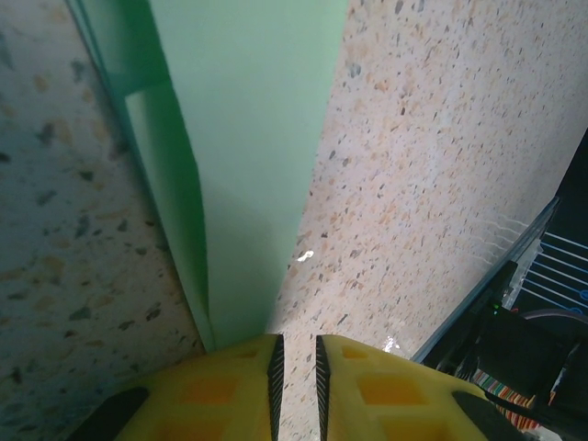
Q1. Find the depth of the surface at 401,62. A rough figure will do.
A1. 9 cm.

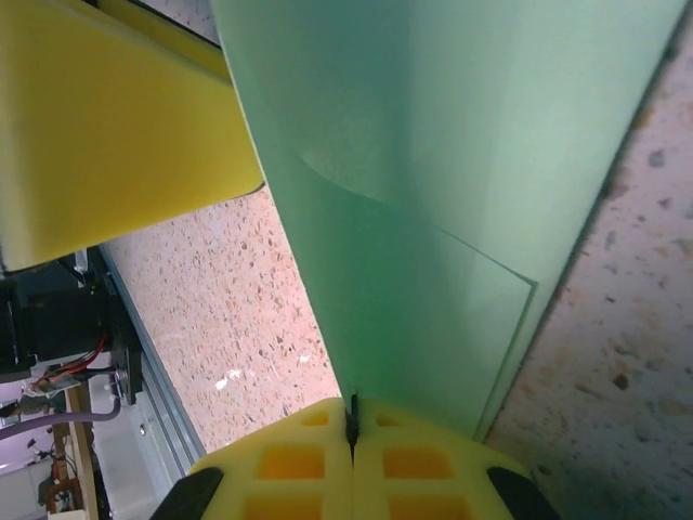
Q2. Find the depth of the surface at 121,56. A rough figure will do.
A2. 5 cm.

